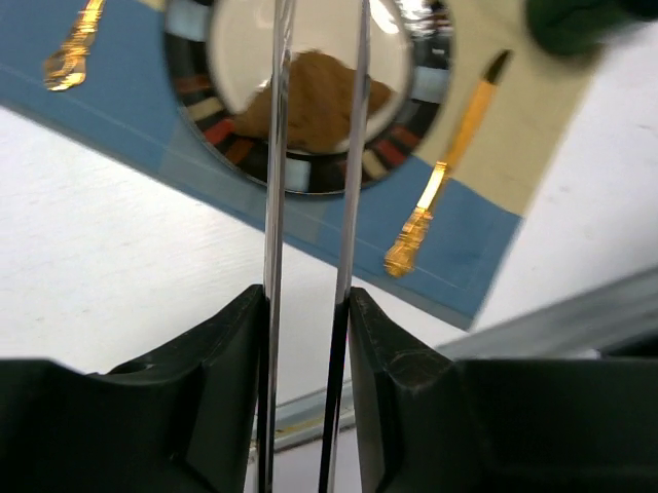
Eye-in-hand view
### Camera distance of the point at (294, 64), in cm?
29.3 centimeters

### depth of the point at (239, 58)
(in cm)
31.0 centimeters

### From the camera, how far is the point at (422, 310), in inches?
14.8 inches

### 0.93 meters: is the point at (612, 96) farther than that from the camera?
No

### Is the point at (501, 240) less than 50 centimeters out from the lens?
Yes

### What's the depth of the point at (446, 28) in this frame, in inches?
12.7 inches

